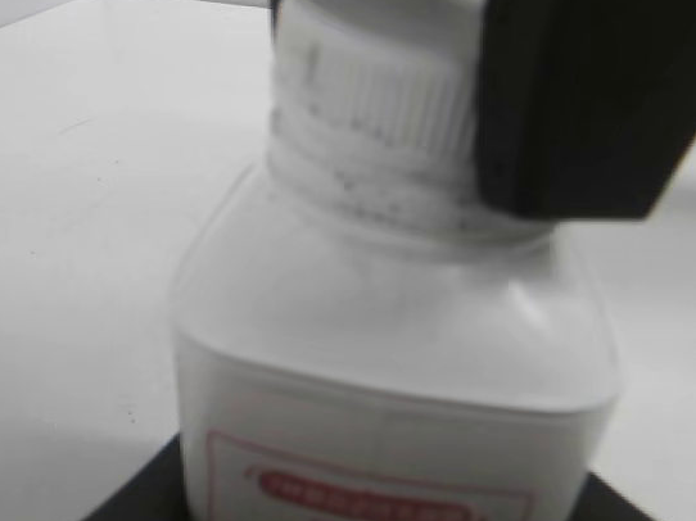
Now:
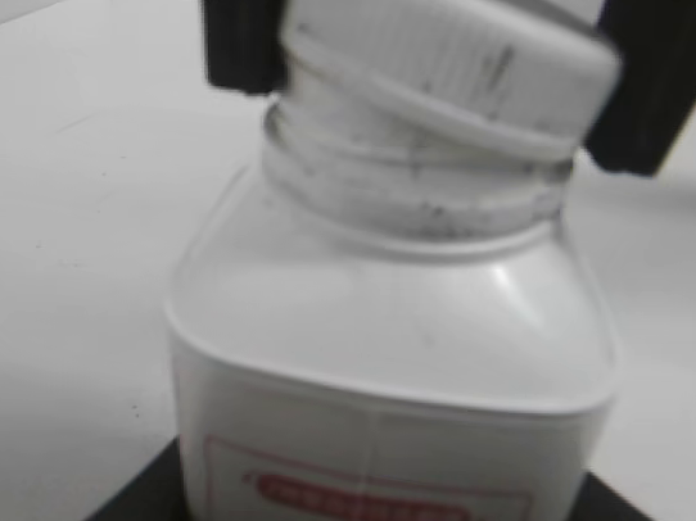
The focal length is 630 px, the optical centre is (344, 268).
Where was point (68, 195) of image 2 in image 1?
[63, 200]
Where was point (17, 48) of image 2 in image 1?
[12, 53]
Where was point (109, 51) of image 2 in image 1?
[105, 56]
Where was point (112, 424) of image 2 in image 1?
[107, 429]
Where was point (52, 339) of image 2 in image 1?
[46, 344]
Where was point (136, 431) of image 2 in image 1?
[131, 437]
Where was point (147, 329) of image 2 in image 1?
[142, 333]
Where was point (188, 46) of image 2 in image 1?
[184, 50]
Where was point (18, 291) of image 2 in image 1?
[12, 297]
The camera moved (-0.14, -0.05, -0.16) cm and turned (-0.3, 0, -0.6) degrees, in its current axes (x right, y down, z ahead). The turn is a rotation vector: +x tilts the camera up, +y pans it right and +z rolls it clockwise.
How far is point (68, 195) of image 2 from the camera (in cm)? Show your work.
In image 1: (63, 200)
Lens distortion: small
With the camera's turn undone = (63, 200) rotated by (0.3, 0, 0.6) degrees = (64, 194)
Disparity in x = 64 - 68 = -4 px, too small to triangulate
Depth by eye ~ 29.6 cm
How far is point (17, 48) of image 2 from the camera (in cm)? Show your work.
In image 1: (12, 53)
Lens distortion: small
With the camera's turn undone = (12, 53) rotated by (0.3, 0, 0.6) degrees = (14, 46)
Disparity in x = 14 - 17 = -3 px, too small to triangulate
Depth by eye ~ 47.1 cm
